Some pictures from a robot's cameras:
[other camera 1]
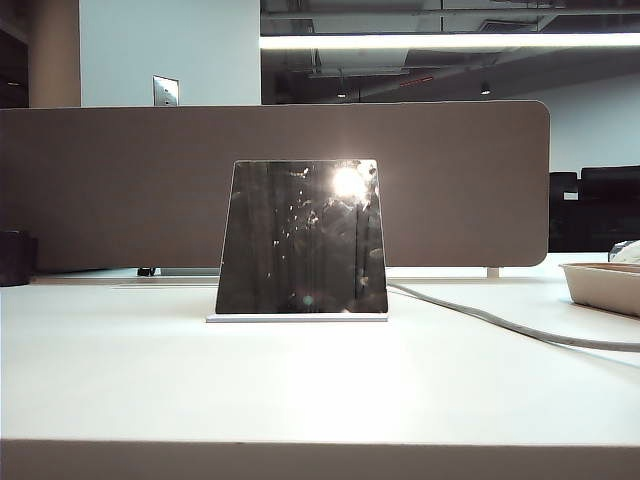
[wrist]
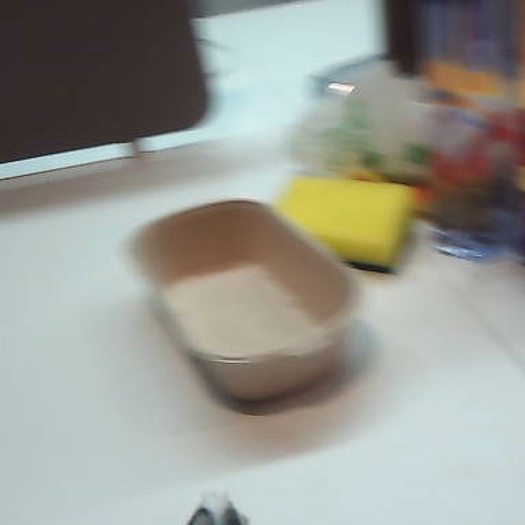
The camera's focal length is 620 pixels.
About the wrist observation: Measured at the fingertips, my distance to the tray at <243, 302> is 34.4 cm.
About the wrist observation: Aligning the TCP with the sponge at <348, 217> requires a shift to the right.
